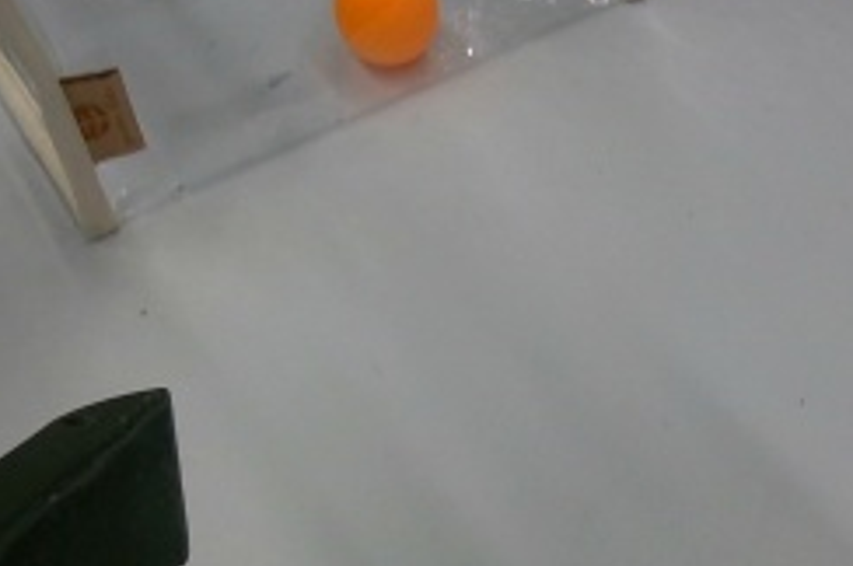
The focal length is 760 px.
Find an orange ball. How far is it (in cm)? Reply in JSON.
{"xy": [386, 5], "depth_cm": 28.2}
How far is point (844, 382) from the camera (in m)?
0.24
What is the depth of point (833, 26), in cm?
32.7
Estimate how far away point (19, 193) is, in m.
0.27
